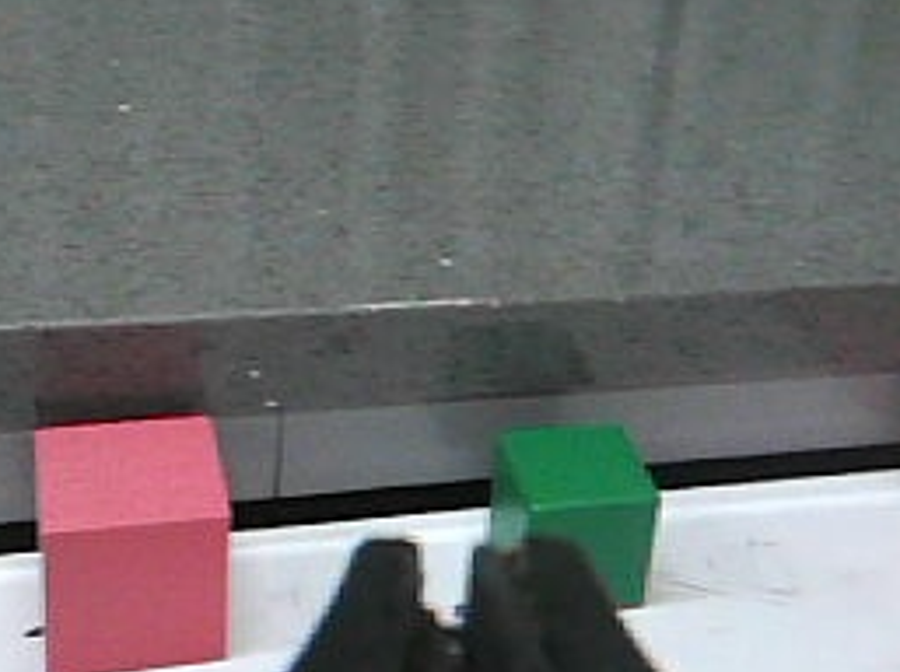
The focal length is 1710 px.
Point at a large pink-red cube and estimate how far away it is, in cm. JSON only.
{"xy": [138, 516], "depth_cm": 54.5}
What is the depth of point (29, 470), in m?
0.609
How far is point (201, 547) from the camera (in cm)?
55.1
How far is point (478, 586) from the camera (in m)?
0.117
